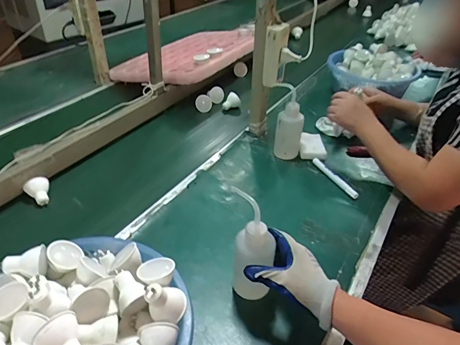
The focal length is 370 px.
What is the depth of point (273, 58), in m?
0.796
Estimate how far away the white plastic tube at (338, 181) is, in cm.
82.2
